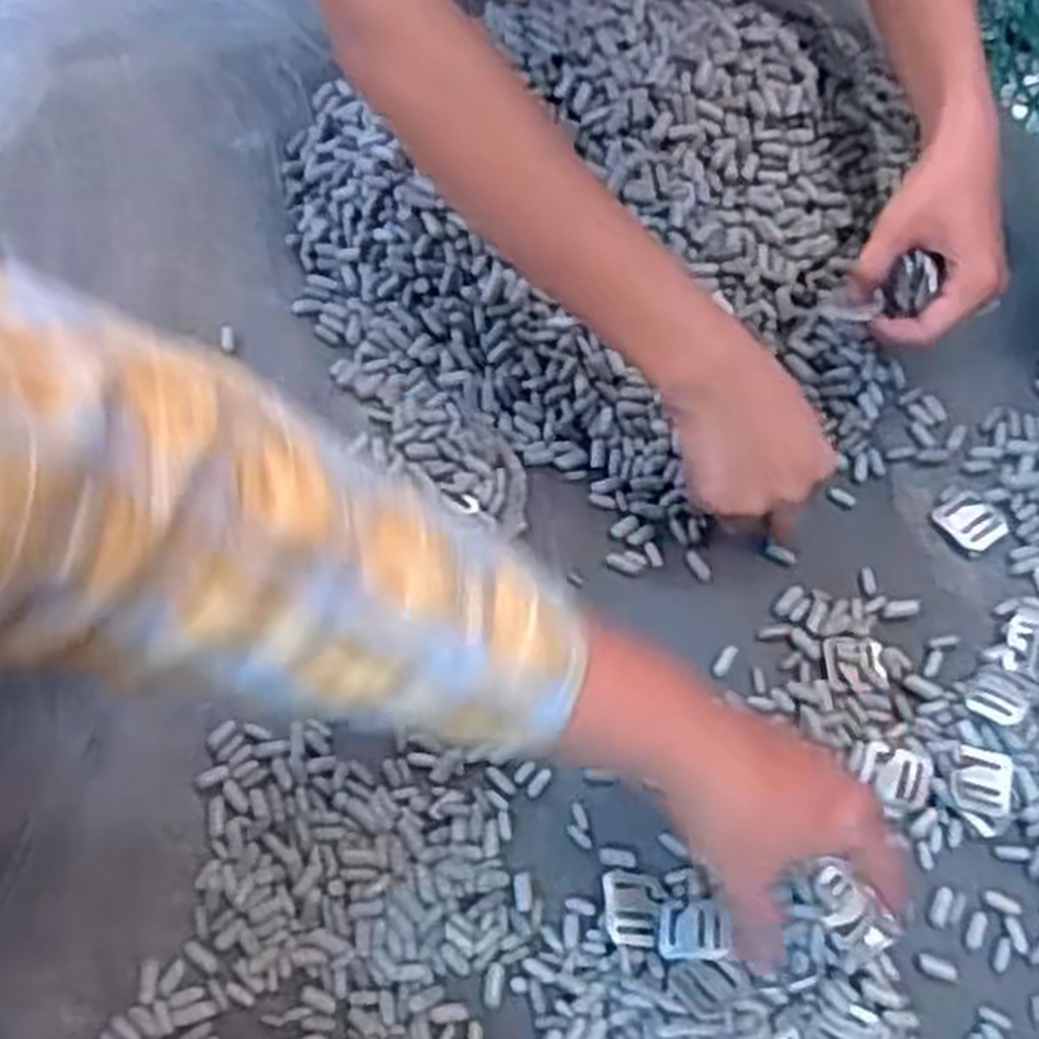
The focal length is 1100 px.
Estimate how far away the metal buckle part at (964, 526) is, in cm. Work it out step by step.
Edges: (939, 505), (993, 545)
Real span: about 3.9 cm
Span in the image = sqrt((993 - 939)^2 + (545 - 505)^2) = 67 px
Distance = focal length * real span / span in the image = 1100 * 3.9 / 67 = 64.0 cm
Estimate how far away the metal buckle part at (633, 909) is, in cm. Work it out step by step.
Edges: (632, 872), (633, 948)
Real span: about 3.9 cm
Span in the image = sqrt((633 - 632)^2 + (948 - 872)^2) = 76 px
Distance = focal length * real span / span in the image = 1100 * 3.9 / 76 = 56.4 cm
